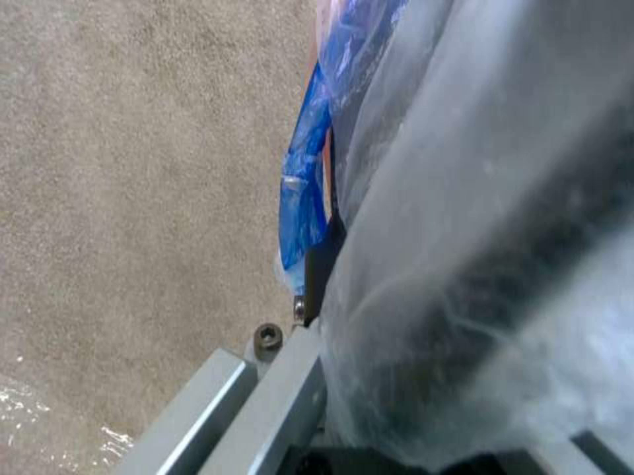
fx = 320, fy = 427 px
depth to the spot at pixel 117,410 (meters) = 0.330
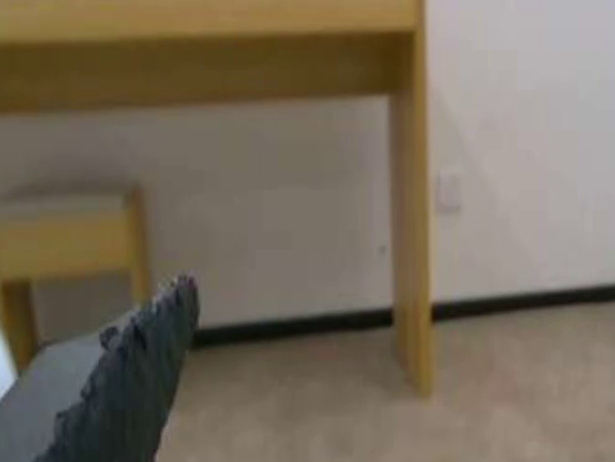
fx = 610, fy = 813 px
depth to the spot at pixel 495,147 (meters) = 1.966
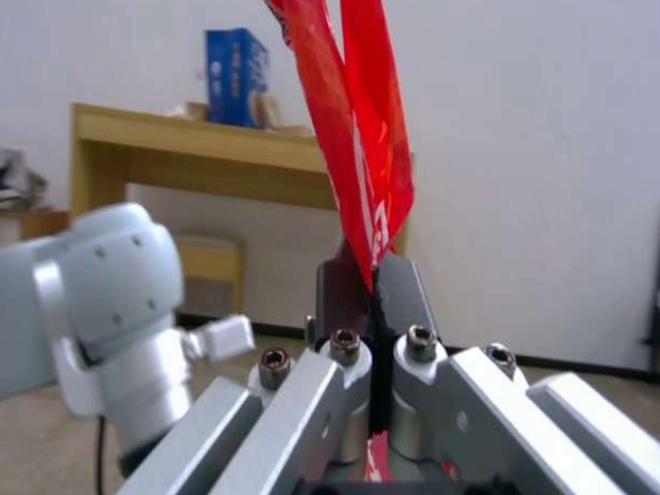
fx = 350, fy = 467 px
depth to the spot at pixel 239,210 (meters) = 1.934
